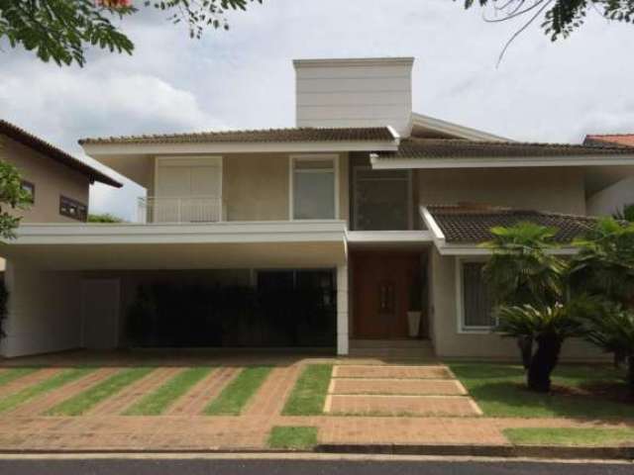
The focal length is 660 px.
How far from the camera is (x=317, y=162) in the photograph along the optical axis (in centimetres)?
1784

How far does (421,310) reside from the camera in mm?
18359

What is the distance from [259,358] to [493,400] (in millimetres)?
6520

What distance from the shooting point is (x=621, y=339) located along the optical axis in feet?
34.6

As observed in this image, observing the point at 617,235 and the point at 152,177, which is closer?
the point at 617,235

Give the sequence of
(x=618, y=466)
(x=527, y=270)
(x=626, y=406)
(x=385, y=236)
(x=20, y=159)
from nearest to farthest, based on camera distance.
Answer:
(x=618, y=466) < (x=626, y=406) < (x=527, y=270) < (x=385, y=236) < (x=20, y=159)

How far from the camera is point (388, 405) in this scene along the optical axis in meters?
10.4

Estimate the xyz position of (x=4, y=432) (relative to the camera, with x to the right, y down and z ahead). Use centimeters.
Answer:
(-428, 268, 905)

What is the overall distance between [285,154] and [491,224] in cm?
575

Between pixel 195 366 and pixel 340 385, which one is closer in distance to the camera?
pixel 340 385

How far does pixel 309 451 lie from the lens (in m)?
8.10

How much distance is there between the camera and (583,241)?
40.2 feet

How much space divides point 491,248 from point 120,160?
1056 centimetres

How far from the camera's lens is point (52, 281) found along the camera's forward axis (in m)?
18.0

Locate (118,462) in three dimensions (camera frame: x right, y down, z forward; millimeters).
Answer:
(-2322, 2635, 7730)

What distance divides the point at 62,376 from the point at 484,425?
8473 mm

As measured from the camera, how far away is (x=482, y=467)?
747 cm

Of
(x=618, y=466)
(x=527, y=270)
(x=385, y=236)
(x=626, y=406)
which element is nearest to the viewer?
(x=618, y=466)

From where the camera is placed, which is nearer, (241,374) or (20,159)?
(241,374)

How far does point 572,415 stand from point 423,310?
8.61 m

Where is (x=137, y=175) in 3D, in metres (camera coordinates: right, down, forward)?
(-5.48, -1.89, 20.17)

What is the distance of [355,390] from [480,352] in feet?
16.5

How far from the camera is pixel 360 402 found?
10.7 metres
